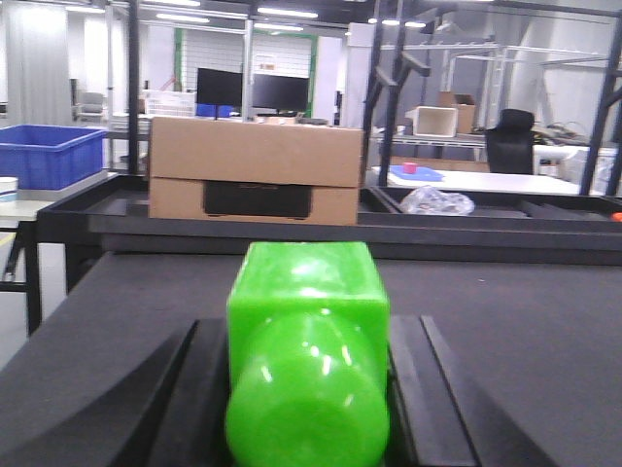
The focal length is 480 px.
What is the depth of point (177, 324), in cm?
72.8
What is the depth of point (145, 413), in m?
0.078
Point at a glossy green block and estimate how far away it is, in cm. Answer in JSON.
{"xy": [306, 390], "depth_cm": 8.0}
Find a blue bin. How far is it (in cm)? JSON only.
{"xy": [49, 157], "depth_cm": 143.5}
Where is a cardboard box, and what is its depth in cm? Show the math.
Position in the image: (255, 179)
Opposite edges: (150, 167), (359, 175)
Size in pixels = sqrt((359 - 150)^2 + (175 - 167)^2) = 209 px
Real size ≈ 43.4 cm
Distance = focal length * real size / size in pixels = 480 * 43.4 / 209 = 99.7 cm
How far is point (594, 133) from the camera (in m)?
2.047
